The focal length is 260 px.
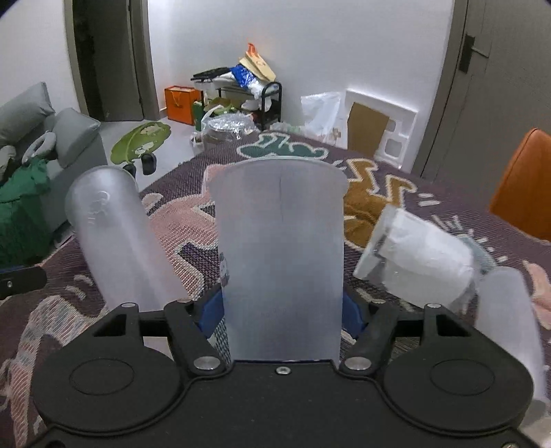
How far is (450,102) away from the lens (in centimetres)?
104.4

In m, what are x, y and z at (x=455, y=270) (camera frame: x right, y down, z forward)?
(0.134, 0.032, 0.165)

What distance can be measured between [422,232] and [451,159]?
1426 mm

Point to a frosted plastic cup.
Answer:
(281, 255)

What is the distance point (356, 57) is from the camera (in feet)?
3.922

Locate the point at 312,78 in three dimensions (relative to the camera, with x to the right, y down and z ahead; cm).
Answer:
(19.1, -94.9, 142.3)

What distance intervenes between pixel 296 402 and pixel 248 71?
178.2 cm

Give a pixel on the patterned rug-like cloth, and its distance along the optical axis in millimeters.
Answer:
[179,220], 265 millimeters

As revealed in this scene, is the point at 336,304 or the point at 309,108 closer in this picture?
the point at 336,304

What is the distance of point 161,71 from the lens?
1.950 m

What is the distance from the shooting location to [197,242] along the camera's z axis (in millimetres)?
245

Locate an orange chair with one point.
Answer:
(527, 186)

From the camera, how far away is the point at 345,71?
1286 mm

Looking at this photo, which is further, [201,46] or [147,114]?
[147,114]

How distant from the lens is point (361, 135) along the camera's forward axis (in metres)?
1.416

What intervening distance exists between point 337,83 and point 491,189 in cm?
113.7

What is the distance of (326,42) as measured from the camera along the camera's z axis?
4.008 feet

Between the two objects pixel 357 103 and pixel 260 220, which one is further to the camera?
pixel 357 103

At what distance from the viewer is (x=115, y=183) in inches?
7.50

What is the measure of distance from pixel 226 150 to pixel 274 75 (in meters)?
1.388
